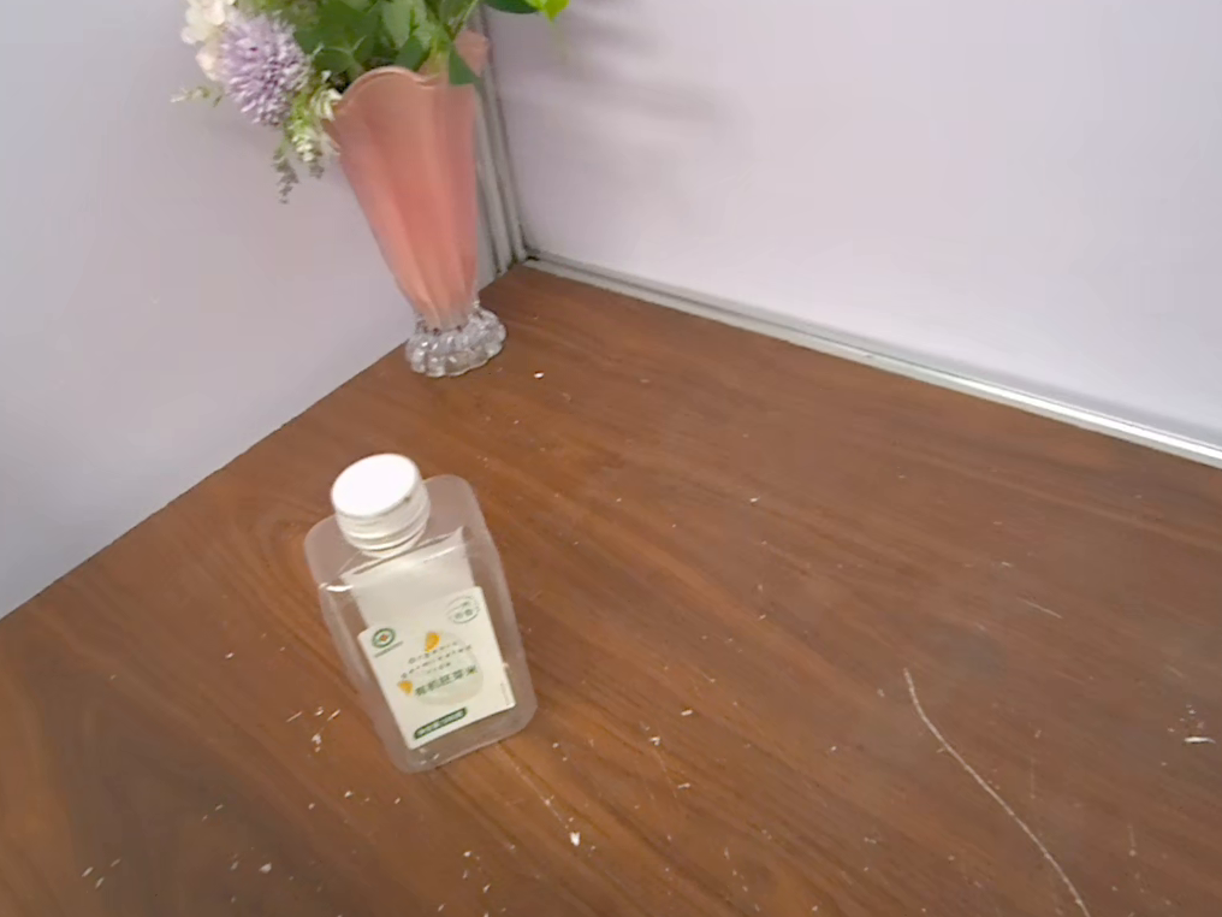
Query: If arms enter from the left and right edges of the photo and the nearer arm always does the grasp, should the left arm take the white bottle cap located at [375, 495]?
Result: Yes.
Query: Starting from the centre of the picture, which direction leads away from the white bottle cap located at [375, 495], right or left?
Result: Right.
